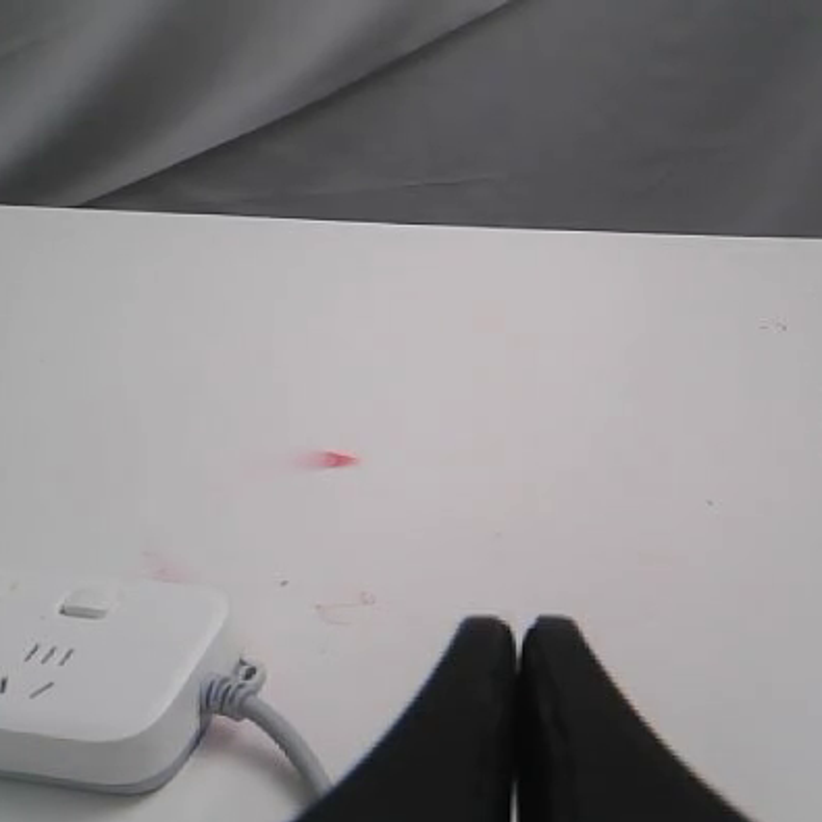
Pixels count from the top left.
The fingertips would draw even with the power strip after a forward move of 18.1 cm.
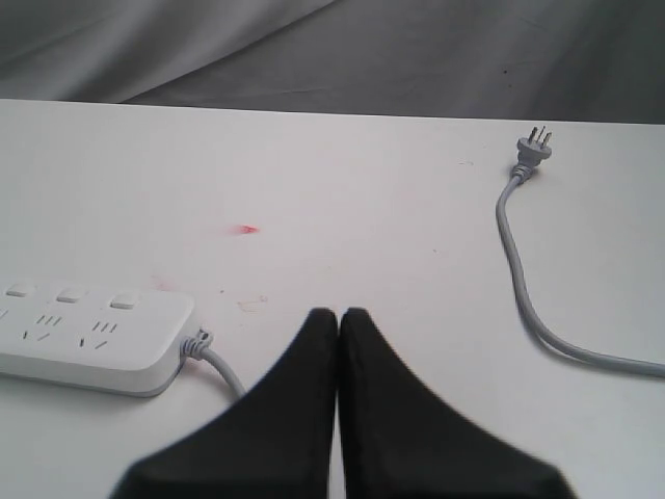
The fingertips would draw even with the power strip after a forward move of 18.1 cm.
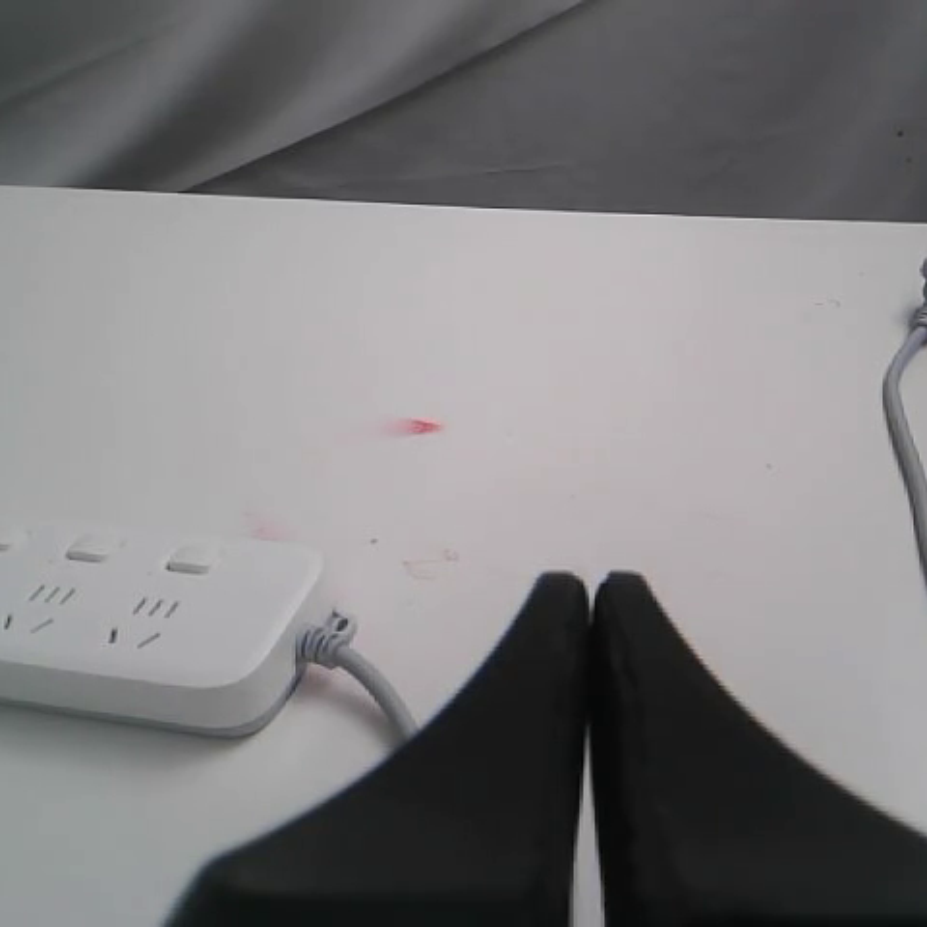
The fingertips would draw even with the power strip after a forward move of 18.3 cm.
